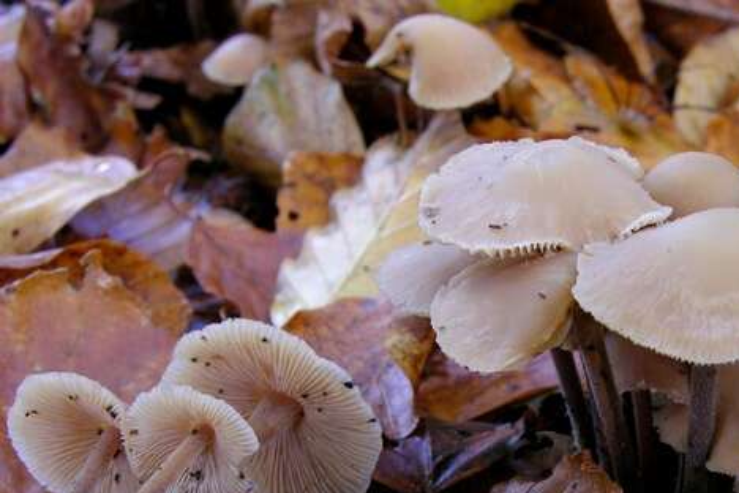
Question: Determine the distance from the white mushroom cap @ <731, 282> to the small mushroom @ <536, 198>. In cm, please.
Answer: 3.1 cm

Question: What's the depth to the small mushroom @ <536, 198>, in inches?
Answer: 7.7 in

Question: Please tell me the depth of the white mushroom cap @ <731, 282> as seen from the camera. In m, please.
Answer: 0.178 m

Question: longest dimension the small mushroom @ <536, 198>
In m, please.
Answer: 0.033 m

